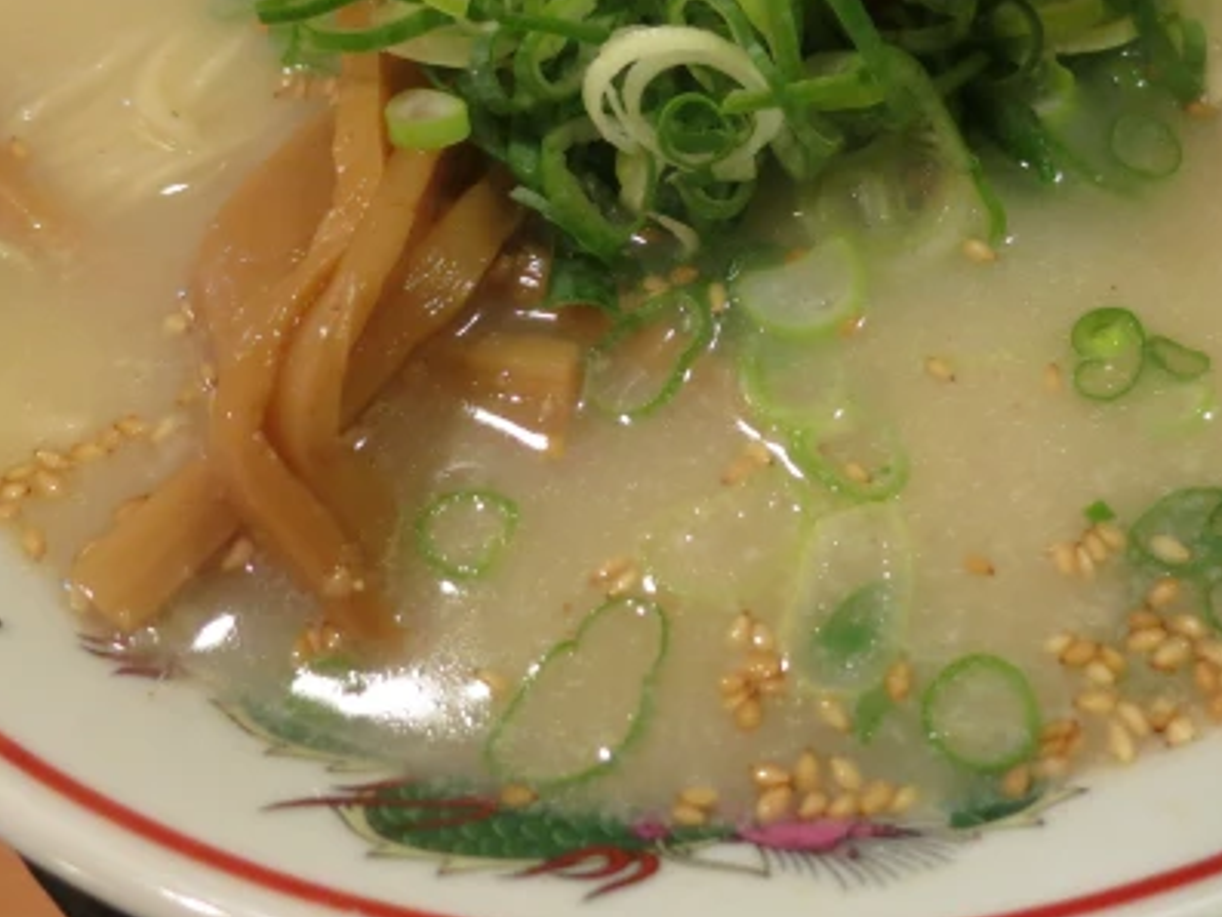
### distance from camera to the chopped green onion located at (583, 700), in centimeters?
18.3 centimeters

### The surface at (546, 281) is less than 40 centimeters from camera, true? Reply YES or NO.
YES

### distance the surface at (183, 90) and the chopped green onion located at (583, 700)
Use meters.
0.082 meters

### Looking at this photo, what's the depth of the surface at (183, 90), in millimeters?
224 millimeters

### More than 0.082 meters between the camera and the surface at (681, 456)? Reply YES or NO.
YES

